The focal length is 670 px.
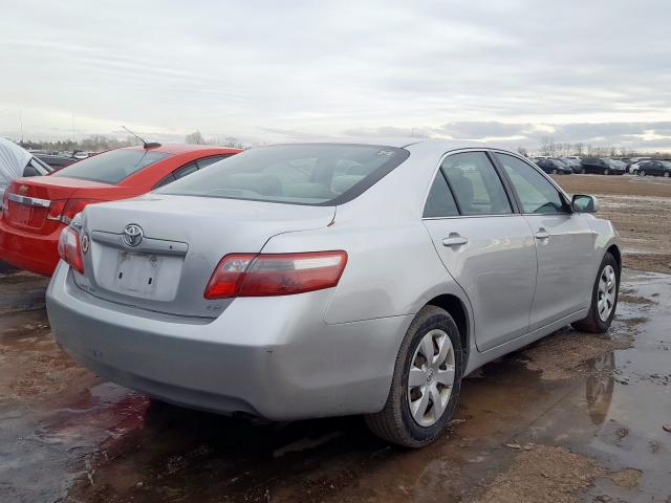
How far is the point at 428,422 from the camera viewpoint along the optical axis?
3.32 meters

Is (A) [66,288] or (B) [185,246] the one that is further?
(A) [66,288]

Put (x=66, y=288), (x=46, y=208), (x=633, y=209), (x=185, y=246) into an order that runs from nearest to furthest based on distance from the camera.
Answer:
(x=185, y=246) → (x=66, y=288) → (x=46, y=208) → (x=633, y=209)

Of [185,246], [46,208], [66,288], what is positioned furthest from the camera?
[46,208]

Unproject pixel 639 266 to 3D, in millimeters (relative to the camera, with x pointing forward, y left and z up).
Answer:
(9062, -4133, -207)

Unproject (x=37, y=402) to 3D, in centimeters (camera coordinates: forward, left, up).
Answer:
(385, 172, -88)

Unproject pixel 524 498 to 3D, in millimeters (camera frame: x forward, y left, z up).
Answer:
(2867, -815, -1064)

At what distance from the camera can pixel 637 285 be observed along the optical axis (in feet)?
25.2

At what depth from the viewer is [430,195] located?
351cm

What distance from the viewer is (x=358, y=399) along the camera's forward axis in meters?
2.89

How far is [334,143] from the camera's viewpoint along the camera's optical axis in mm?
3996

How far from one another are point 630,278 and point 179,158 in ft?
18.3

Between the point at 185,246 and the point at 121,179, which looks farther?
the point at 121,179

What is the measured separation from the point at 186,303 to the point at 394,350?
3.09 feet

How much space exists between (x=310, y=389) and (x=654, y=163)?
2633 inches

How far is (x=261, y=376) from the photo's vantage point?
2.57 m

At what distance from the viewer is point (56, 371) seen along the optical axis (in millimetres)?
4371

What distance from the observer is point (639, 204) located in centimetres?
2292

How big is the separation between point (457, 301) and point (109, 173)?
370 centimetres

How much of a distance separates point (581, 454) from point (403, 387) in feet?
3.29

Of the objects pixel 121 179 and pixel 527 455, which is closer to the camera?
pixel 527 455

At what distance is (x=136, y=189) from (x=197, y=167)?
2.35ft

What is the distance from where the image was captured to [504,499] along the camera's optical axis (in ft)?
9.37
